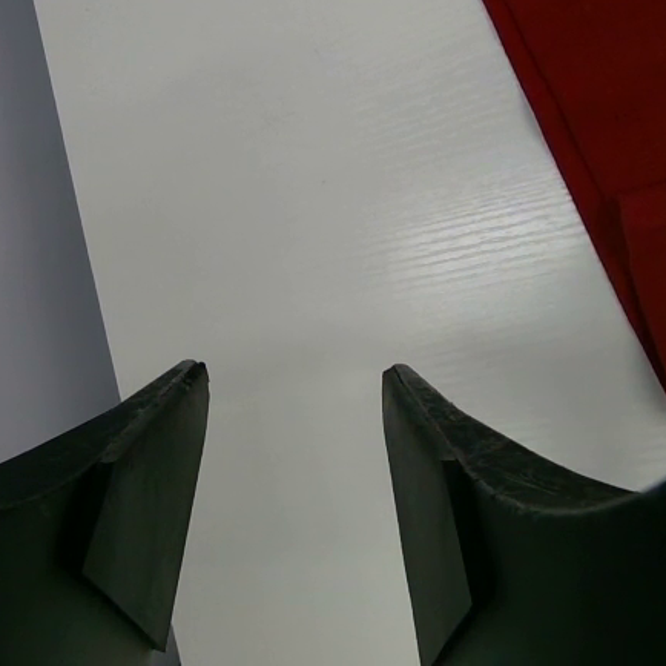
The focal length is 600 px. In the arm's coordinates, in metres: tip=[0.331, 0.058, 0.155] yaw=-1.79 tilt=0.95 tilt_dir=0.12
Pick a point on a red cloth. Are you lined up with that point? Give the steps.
Red cloth: pixel (651, 40)
Where the gripper would land if it went straight down: (429, 335)
Offset right in the picture ≈ 0.088 m
Offset up in the picture ≈ 0.114 m
Picture right, in the arm's axes = (cos(yaw), sin(yaw)) = (cos(-1.79), sin(-1.79)) = (-0.217, -0.976)
Picture up, in the arm's axes = (-sin(yaw), cos(yaw)) = (0.976, -0.217)
Move = offset right × picture right + offset up × picture up = 0.088 × (-0.217, -0.976) + 0.114 × (0.976, -0.217) = (0.092, -0.111) m
Goal = tip + move = (0.331, 0.058) + (0.092, -0.111) = (0.423, -0.053) m
Length of the move = √(0.092² + (-0.111)²) = 0.144 m
Lined up (within 0.02 m)? 0.144 ≥ 0.02, so no
